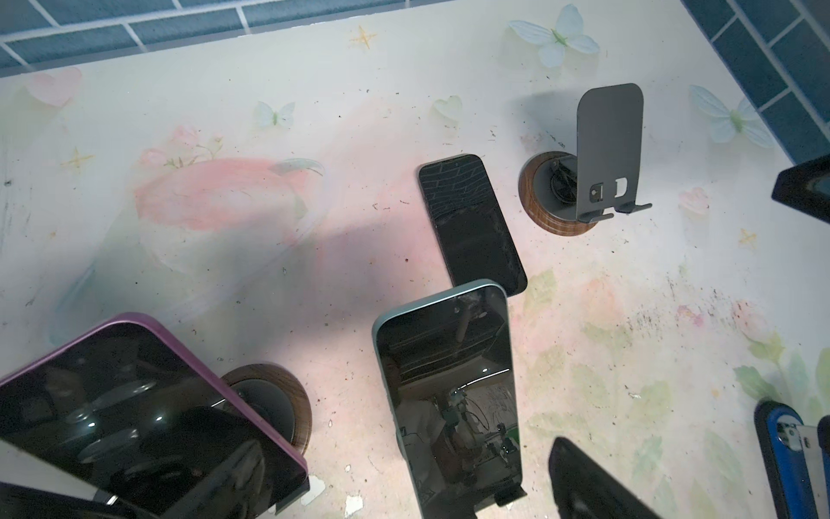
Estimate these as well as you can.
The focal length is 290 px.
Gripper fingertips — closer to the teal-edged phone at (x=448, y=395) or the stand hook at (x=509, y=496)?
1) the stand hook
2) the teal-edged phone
2
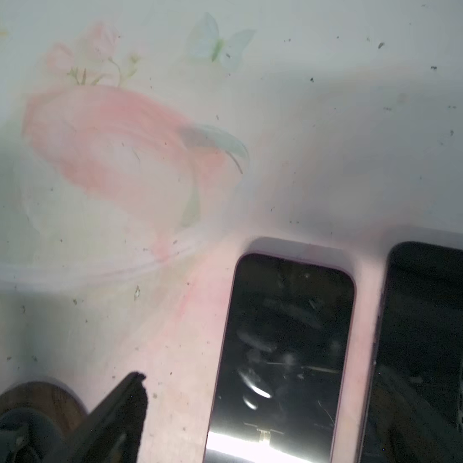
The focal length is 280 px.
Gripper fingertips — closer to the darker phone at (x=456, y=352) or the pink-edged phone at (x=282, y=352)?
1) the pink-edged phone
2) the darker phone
1
